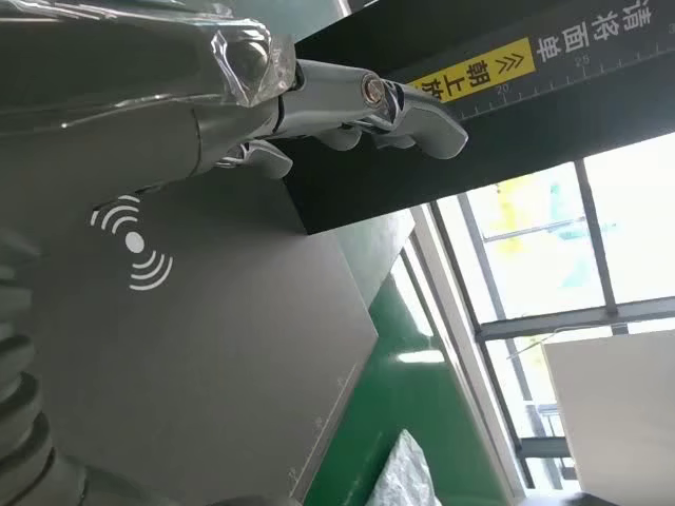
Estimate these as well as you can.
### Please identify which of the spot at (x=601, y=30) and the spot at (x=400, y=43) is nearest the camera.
The spot at (x=601, y=30)

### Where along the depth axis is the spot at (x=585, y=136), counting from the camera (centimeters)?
29.9 centimeters

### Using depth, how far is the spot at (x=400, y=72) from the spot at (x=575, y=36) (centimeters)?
11.4 centimeters

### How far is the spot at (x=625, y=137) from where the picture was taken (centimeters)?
29.0 centimeters

